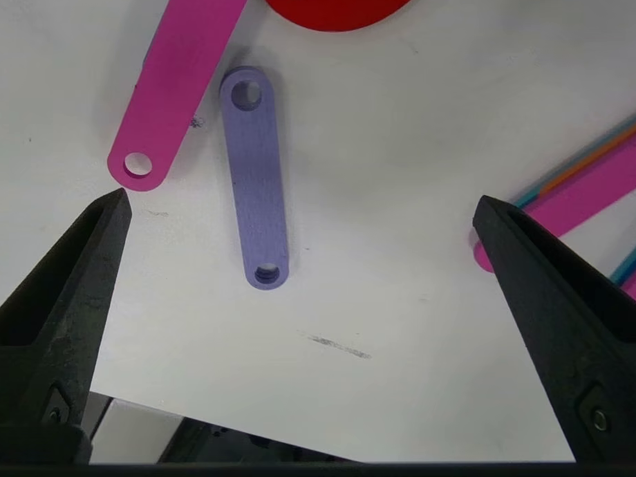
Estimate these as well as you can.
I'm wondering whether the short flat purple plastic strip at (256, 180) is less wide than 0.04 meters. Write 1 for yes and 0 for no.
1

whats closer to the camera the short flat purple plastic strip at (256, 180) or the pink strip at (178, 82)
pink strip

